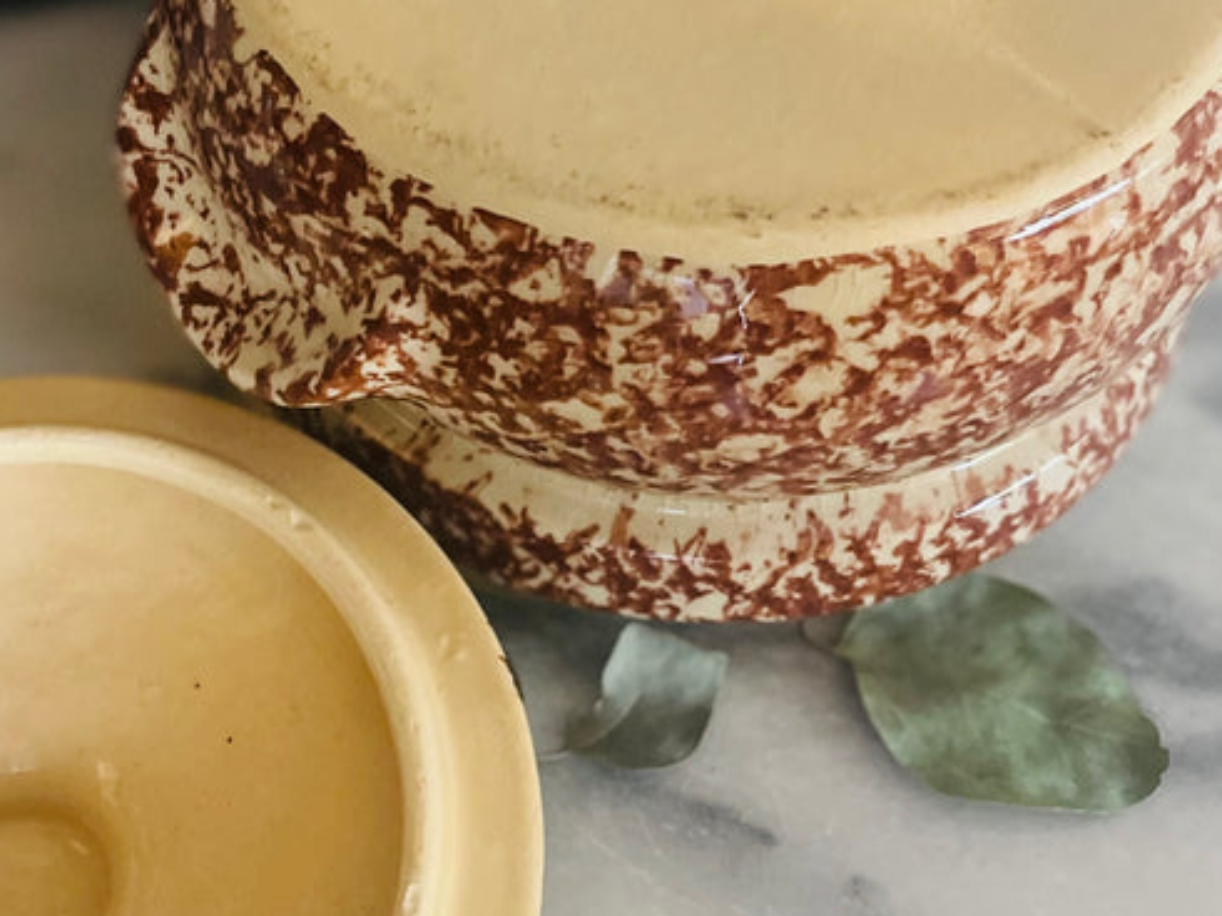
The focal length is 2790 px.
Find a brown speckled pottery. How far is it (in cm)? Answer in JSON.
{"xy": [767, 257], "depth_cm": 31.6}
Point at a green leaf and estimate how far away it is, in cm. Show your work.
Pixel: (1001, 695)
Edges: (842, 623), (1161, 772)
Span in the image = √((1161 − 842)² + (772 − 623)²) = 352 px
True span ≈ 4.9 cm
Depth = focal length × true span / span in the image = 2790 × 4.9 / 352 = 38.8 cm
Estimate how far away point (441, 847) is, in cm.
33.5
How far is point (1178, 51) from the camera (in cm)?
32.6
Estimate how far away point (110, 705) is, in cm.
37.4
